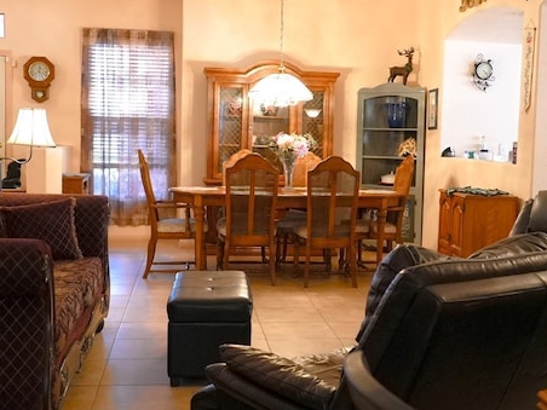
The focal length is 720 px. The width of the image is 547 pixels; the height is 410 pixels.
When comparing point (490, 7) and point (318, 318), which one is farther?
point (490, 7)

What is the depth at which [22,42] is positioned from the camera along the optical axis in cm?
798

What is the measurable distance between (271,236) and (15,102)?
3875mm

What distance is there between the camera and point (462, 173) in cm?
677

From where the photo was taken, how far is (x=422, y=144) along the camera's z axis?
7.61 meters

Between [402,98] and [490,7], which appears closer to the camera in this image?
[490,7]

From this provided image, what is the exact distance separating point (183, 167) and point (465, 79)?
125 inches

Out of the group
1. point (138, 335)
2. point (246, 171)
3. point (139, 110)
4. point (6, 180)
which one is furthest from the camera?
point (139, 110)

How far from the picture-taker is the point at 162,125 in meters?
8.15

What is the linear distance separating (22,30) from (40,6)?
1.09 ft

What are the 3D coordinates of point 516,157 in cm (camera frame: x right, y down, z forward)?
(196, -38, 572)

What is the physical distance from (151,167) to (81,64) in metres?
1.36

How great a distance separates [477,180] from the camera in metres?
6.42

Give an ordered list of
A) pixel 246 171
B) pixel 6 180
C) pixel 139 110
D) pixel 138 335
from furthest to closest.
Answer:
1. pixel 139 110
2. pixel 6 180
3. pixel 246 171
4. pixel 138 335

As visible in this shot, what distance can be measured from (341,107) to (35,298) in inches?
234

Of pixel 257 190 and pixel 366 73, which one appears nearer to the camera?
pixel 257 190

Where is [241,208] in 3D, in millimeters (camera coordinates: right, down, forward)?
(-255, 29, 5750)

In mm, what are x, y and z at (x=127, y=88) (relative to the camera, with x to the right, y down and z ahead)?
(-1625, -1296, 8072)

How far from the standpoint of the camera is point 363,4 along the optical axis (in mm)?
7988

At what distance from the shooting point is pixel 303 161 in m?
7.20

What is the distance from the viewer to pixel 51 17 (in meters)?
7.99

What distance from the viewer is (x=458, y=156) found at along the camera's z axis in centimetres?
708

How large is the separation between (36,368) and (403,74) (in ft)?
19.6
